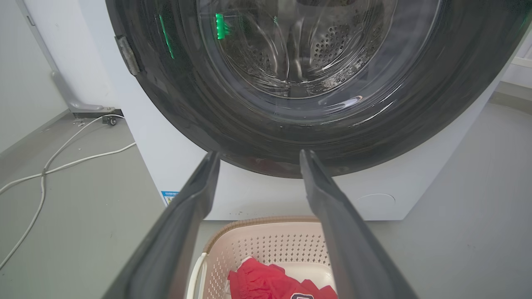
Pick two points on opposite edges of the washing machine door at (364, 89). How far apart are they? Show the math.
True size ≈ 46.2 cm
Edge pixels: (144, 89), (485, 89)
Size in the image = 485 − 144 = 341 px
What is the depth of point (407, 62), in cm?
28.8
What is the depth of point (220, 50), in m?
0.294
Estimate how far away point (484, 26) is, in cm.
22.4
